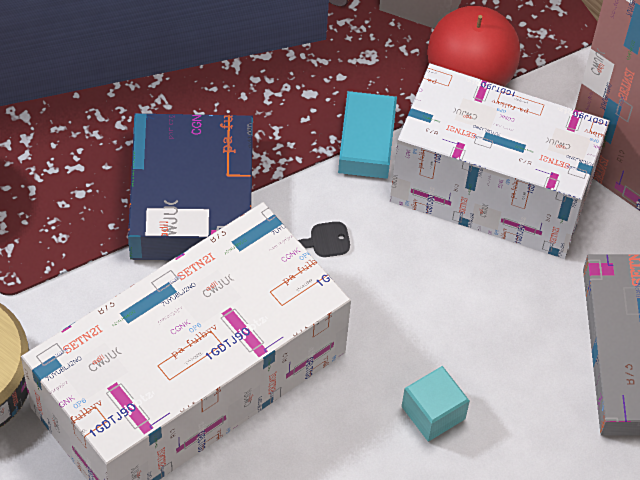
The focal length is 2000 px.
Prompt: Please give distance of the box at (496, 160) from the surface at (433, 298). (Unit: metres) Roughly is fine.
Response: approximately 0.1 m

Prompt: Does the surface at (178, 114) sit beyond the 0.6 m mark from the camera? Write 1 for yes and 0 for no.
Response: 1

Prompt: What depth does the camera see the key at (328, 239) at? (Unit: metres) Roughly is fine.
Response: approximately 1.2 m

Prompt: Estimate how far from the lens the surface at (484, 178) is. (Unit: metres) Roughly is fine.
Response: approximately 1.2 m

